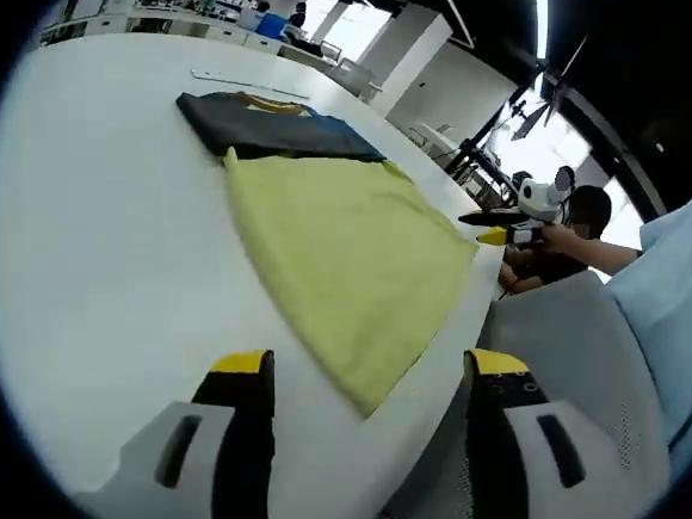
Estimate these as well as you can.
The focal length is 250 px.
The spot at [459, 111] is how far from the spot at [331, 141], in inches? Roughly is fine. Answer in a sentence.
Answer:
It's about 193 inches.
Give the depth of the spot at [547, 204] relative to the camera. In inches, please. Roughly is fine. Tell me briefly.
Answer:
Roughly 13 inches from the viewpoint.
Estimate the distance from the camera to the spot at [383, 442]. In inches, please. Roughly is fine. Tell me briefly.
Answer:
5 inches or so.
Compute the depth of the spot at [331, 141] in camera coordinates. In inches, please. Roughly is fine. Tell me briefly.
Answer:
Somewhere near 14 inches.
